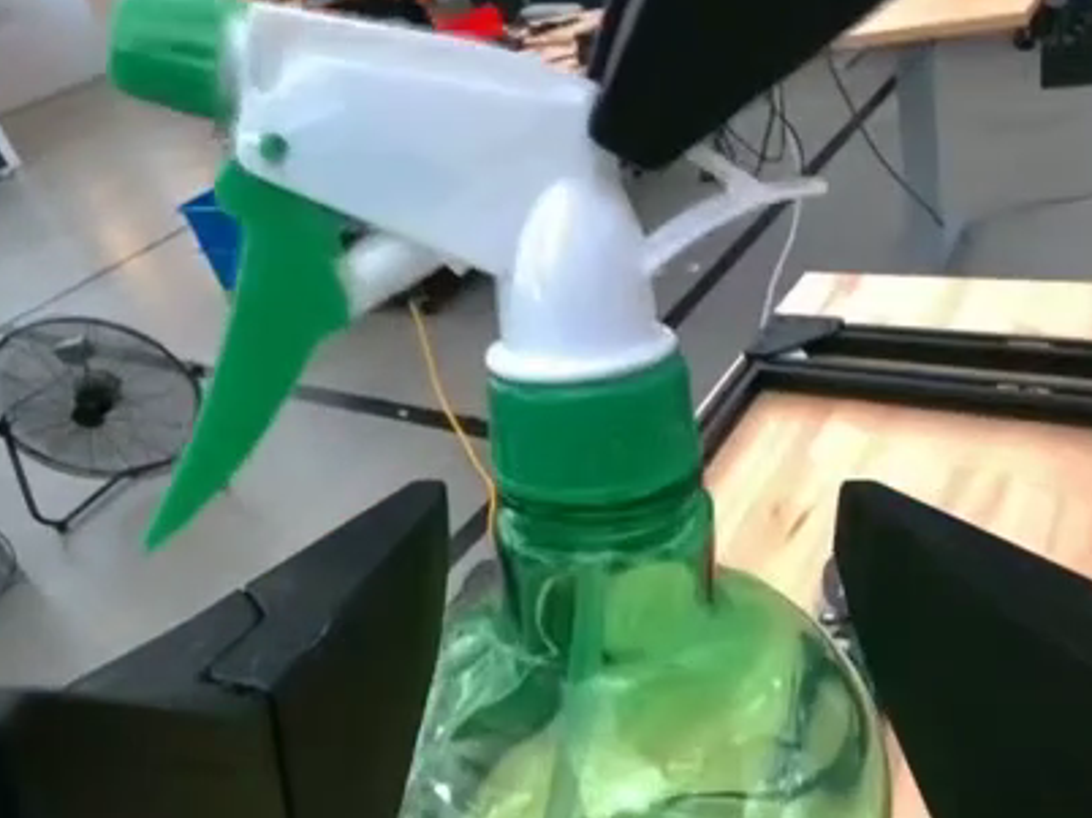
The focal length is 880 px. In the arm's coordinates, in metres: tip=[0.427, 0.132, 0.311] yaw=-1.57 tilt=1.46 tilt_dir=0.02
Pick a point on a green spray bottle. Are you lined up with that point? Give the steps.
Green spray bottle: pixel (656, 729)
Where the gripper would land if it went straight down: (683, 664)
Offset right in the image ≈ -0.005 m
Offset up in the image ≈ -0.006 m
Image right, in the arm's axes = (cos(yaw), sin(yaw)) = (cos(-1.57), sin(-1.57)) = (0.001, -1.000)
Image up, in the arm's axes = (-sin(yaw), cos(yaw)) = (1.000, 0.001)
Move = offset right × image right + offset up × image up = -0.005 × (0.001, -1.000) + (-0.006) × (1.000, 0.001) = (-0.006, 0.005) m
New position = tip + move = (0.427, 0.132) + (-0.006, 0.005) = (0.421, 0.137) m
Length of the move = √((-0.006)² + 0.005²) = 0.008 m
Lined up (within 0.02 m)? 0.008 < 0.02, so yes
